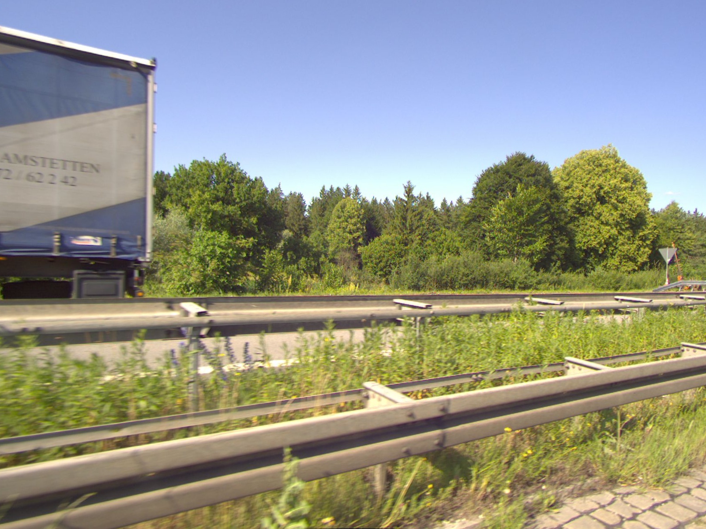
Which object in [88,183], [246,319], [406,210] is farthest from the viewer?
[406,210]

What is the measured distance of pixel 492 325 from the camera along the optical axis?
13.8 feet

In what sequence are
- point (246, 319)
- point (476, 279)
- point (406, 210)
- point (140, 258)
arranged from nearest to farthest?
point (246, 319) < point (140, 258) < point (476, 279) < point (406, 210)

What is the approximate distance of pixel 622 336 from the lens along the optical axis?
4.53 meters

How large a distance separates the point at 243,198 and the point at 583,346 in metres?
5.60

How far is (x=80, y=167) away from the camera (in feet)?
20.8

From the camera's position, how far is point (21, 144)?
19.6 feet

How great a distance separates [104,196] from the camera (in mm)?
6459

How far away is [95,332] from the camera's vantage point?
304 centimetres

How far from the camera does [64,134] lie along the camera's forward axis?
6256 millimetres

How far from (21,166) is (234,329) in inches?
183

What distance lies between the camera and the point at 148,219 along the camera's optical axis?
266 inches

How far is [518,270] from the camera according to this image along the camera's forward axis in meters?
24.3

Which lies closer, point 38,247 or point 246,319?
point 246,319

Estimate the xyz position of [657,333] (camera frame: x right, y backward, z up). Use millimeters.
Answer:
(3527, -4974, -762)

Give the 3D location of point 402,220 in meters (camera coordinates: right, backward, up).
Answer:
(7.85, -68.39, 6.72)

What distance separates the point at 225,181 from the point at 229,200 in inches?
12.2

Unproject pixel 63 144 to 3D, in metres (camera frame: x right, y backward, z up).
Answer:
(-4.11, -6.25, 1.64)

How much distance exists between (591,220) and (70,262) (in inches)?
2882

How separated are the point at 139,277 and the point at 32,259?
6.71ft

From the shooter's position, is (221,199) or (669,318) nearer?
(669,318)

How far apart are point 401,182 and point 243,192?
63.1m

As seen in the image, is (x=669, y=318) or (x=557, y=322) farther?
(x=669, y=318)
